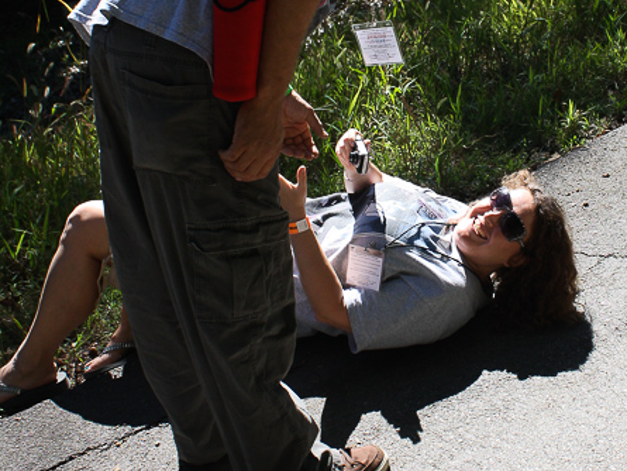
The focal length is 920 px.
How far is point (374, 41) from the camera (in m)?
3.63
